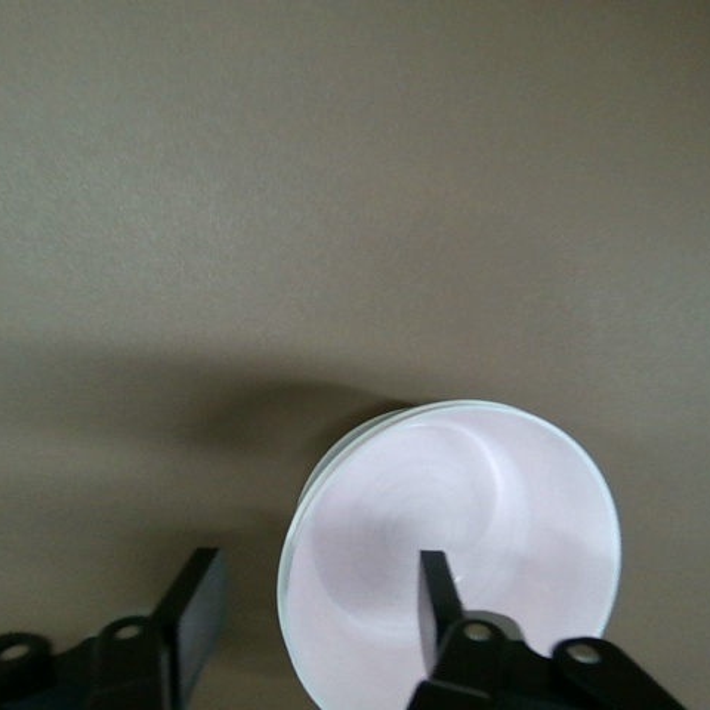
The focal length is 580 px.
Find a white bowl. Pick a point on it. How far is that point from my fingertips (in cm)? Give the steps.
Where the fingertips would meet: pixel (319, 578), depth ≈ 16.4 cm
White bowl: pixel (479, 481), depth ≈ 22.4 cm
Ahead = object depth - fingertip depth = 22.4 - 16.4 = 6.0 cm
Right of the fingertips ≈ 5.9 cm
Down from the fingertips ≈ -1.5 cm
Distance = √(ahead² + right² + down²) = √(6.0² + 5.9² + (-1.5)²) = 8.5 cm
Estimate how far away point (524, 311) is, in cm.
23.1
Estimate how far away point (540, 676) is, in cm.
10.7
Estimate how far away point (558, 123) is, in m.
0.225
